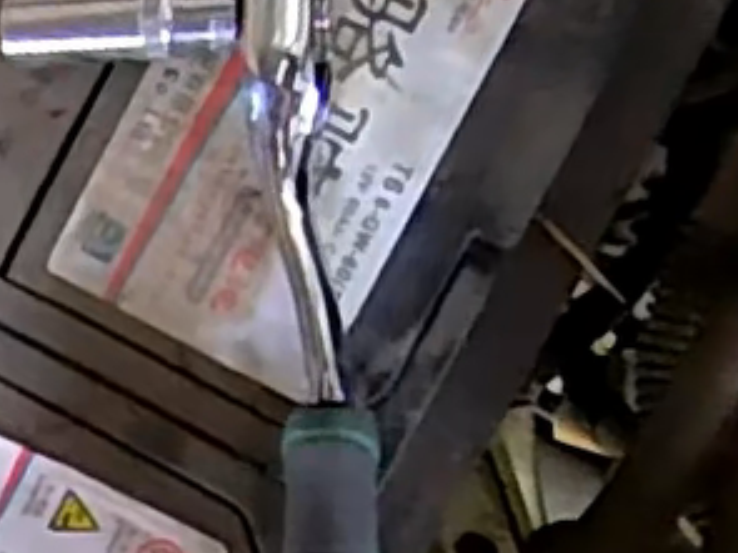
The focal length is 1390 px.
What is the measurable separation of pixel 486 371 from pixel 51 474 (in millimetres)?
94

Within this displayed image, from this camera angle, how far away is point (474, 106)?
28.2cm

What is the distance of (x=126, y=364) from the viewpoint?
274 millimetres

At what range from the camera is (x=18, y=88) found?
279 millimetres

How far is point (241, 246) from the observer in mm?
278

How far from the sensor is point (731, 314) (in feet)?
0.943

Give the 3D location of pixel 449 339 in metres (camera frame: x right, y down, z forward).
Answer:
(0.015, 0.012, 0.279)

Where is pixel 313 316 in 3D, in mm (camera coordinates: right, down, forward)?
(-10, 7, 258)

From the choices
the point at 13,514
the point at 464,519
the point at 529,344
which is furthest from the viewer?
the point at 464,519

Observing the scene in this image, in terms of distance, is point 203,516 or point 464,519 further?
point 464,519

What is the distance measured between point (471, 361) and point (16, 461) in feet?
0.319

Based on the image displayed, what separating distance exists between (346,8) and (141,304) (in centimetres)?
7.1

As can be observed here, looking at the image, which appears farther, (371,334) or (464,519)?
(464,519)

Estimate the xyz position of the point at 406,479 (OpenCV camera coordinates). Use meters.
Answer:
(0.008, 0.043, 0.298)

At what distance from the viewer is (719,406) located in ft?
0.931

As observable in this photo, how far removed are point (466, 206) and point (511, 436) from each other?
19.0cm

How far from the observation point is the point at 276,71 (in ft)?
0.857

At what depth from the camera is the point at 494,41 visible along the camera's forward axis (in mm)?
282

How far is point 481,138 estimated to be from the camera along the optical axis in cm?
28.1

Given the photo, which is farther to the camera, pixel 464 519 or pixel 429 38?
pixel 464 519

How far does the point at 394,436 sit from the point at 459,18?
3.27 inches

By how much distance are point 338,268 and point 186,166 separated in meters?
0.037

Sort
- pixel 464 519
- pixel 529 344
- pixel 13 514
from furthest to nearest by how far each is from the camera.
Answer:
1. pixel 464 519
2. pixel 529 344
3. pixel 13 514
